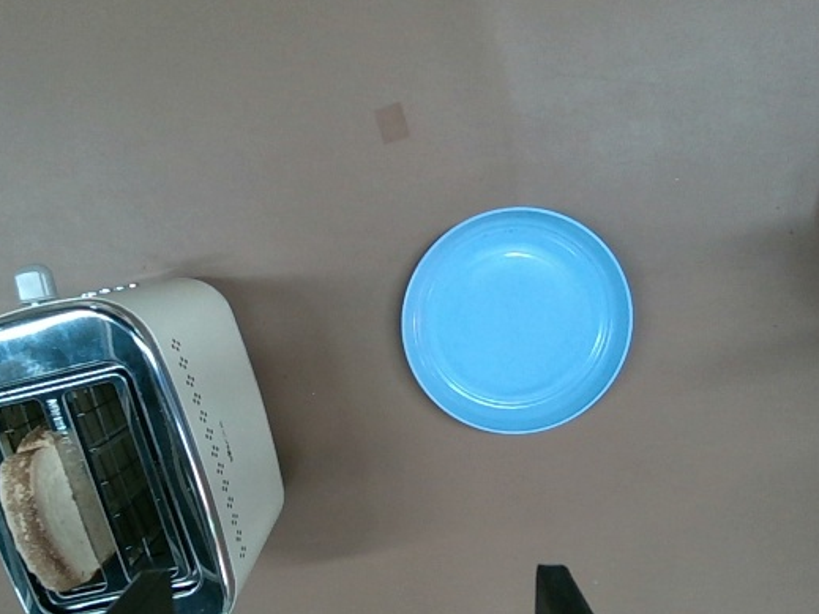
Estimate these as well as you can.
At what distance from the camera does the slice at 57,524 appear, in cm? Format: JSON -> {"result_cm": 37.4}
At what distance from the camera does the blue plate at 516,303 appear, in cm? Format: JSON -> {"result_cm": 54.3}
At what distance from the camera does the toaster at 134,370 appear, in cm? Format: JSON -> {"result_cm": 38.4}
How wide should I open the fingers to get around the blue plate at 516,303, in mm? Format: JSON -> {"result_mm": 200}
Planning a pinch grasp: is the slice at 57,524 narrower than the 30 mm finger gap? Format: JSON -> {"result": false}
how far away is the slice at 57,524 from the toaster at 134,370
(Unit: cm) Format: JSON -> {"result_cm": 10.5}
